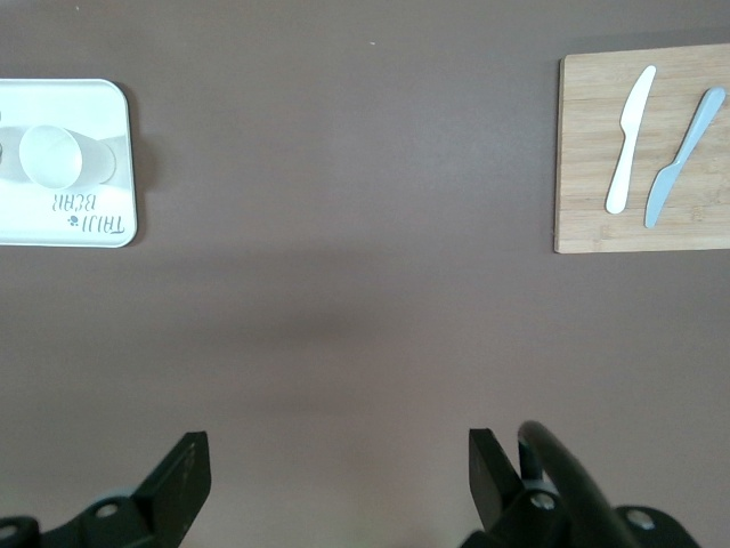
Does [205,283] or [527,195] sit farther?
[205,283]

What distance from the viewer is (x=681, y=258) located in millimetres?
567

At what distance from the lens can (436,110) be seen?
557 millimetres

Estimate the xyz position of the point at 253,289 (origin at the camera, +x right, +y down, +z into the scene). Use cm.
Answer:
(-15.9, 1.9, 61.7)

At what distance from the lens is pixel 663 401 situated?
1.981 feet

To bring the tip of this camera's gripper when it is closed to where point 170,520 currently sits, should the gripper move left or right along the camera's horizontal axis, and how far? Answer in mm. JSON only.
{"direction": "left", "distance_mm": 43}

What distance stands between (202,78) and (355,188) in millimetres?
245

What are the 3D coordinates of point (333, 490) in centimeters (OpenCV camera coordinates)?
(-5.1, 32.5, 66.5)

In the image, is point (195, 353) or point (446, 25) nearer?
point (446, 25)

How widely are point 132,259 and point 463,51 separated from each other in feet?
1.717

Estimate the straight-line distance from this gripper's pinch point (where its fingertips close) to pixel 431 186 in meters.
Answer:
0.457

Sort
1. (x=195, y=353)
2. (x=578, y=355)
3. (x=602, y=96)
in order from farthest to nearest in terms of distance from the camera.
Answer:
(x=195, y=353) > (x=578, y=355) > (x=602, y=96)

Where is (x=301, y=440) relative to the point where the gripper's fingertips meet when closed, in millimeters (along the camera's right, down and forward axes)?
(-87, 184, 490)

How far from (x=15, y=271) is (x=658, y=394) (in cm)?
93.1

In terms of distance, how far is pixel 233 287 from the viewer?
2.028 ft

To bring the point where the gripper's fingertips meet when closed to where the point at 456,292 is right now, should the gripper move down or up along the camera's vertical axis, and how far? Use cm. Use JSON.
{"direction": "up", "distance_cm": 3.7}

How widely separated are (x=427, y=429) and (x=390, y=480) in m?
0.099

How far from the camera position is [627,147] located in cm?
53.4

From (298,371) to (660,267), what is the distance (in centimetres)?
50.9

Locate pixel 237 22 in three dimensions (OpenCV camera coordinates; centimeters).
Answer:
(-16.4, -32.1, 55.4)

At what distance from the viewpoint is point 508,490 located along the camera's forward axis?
4.45 inches

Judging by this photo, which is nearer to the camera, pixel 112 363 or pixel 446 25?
pixel 446 25

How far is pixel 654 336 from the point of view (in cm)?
58.8

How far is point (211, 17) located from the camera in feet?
1.821

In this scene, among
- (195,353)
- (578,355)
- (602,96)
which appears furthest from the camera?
(195,353)

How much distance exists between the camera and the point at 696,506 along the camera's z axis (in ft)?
2.062

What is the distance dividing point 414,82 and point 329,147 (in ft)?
0.443
